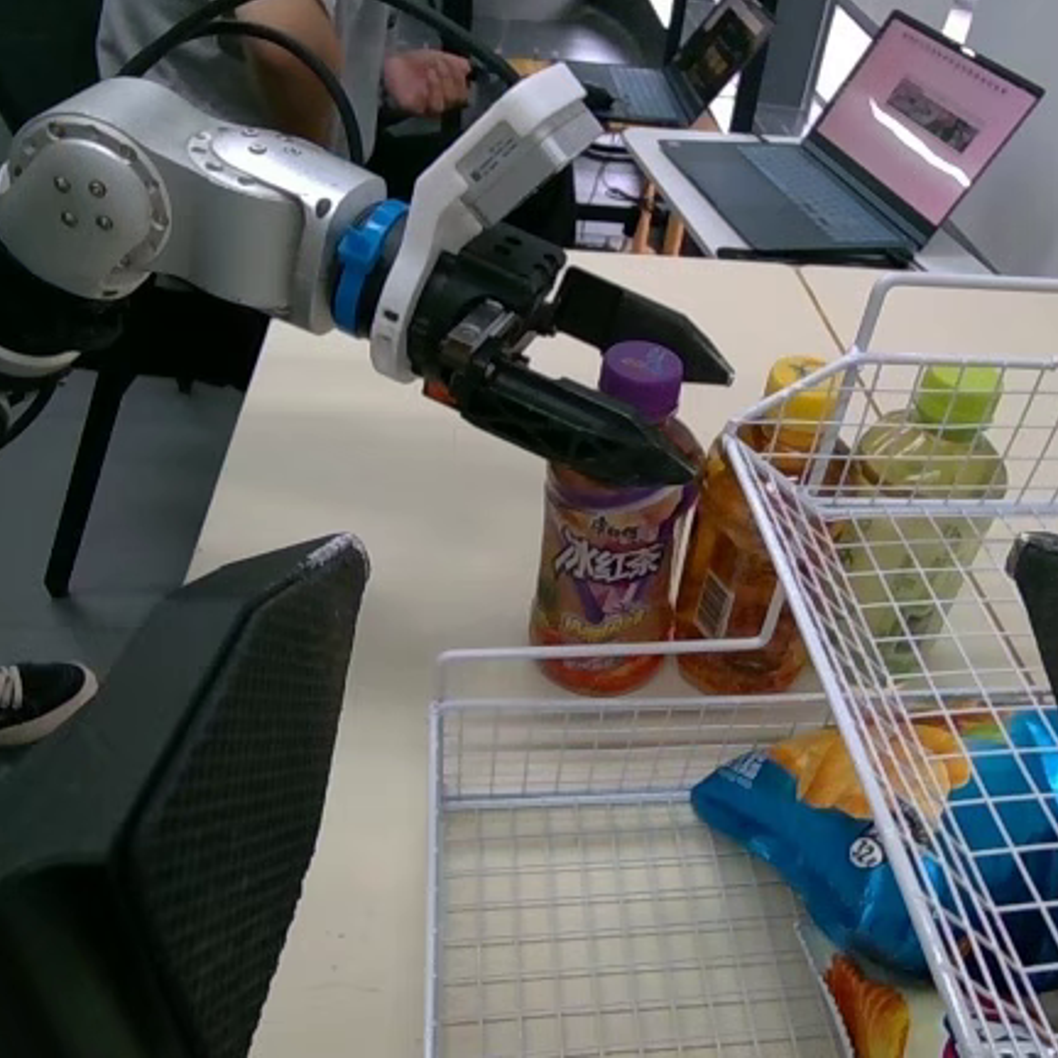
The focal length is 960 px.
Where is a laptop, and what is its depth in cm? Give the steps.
Position in the image: (922, 116)
Edges: (738, 231), (1014, 73)
Size in pixels = √((1014 − 738)² + (231 − 73)²) = 318 px
Real size ≈ 35.3 cm
Distance = focal length × real size ÷ size in pixels = 960 × 35.3 ÷ 318 = 106.6 cm
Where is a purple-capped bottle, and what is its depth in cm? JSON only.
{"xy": [606, 566], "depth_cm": 35.4}
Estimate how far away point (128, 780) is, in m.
0.059
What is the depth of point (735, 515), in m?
0.355
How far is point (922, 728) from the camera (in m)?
0.299
